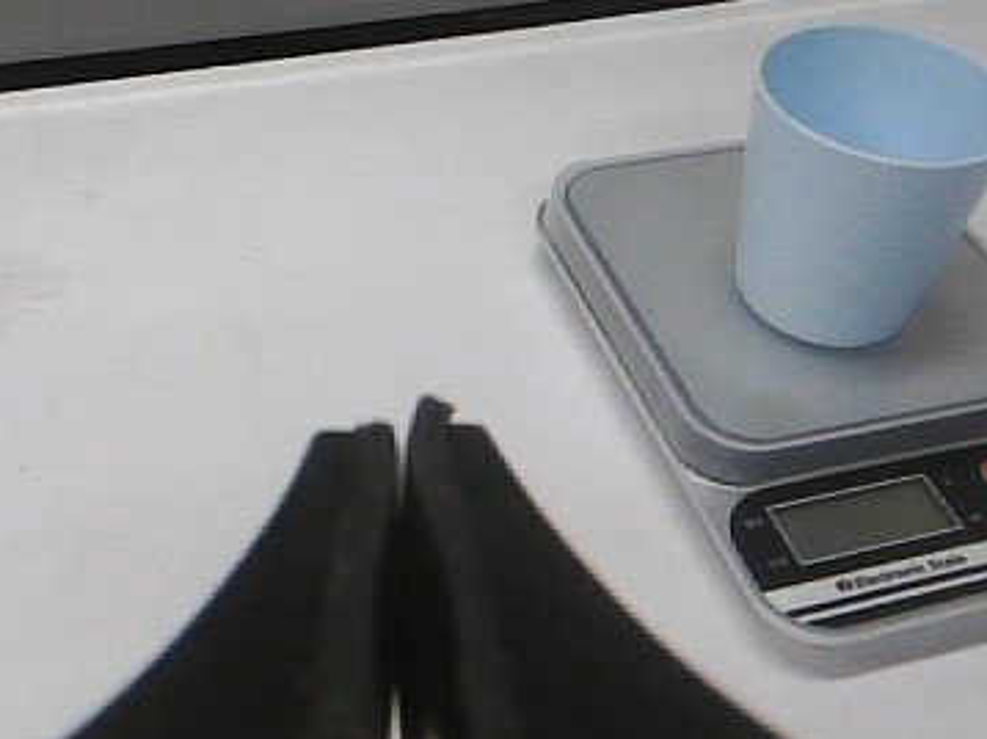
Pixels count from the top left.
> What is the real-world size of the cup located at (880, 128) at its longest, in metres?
about 0.102m
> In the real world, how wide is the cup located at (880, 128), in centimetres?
about 6.8cm
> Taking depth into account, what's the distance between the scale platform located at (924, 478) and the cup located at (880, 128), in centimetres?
about 11.2cm
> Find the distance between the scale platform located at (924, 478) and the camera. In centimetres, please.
about 41.4cm
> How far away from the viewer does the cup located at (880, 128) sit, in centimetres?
about 44.1cm
